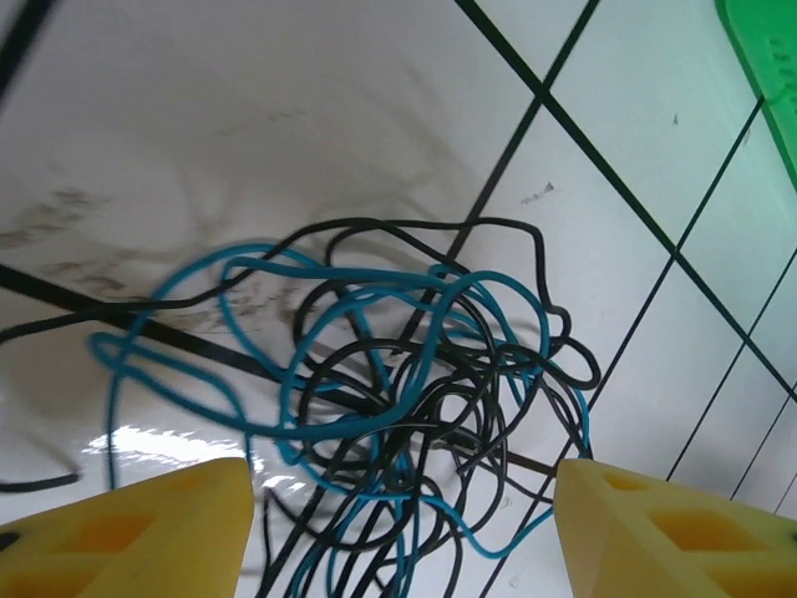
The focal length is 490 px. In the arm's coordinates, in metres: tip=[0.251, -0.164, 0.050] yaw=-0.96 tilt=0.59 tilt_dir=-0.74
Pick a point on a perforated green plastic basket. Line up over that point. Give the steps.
Perforated green plastic basket: at (762, 25)
Where the gripper would land: (319, 395)
Gap right in the picture: about 0.149 m
Gap up in the picture: about 0.095 m
Picture right, in the arm's axes = (cos(yaw), sin(yaw)) = (cos(-0.96), sin(-0.96)) = (0.574, -0.819)
Picture up, in the arm's axes = (-sin(yaw), cos(yaw)) = (0.819, 0.574)
Move = gap right * picture right + gap up * picture up = 0.149 * (0.574, -0.819) + 0.095 * (0.819, 0.574) = (0.163, -0.068) m
Goal = tip + move = (0.251, -0.164) + (0.163, -0.068) = (0.414, -0.232) m
Length of the move = sqrt(0.163^2 + (-0.068)^2) = 0.177 m
Lined up before the move (within 0.02 m)? 0.177 >= 0.02, so no
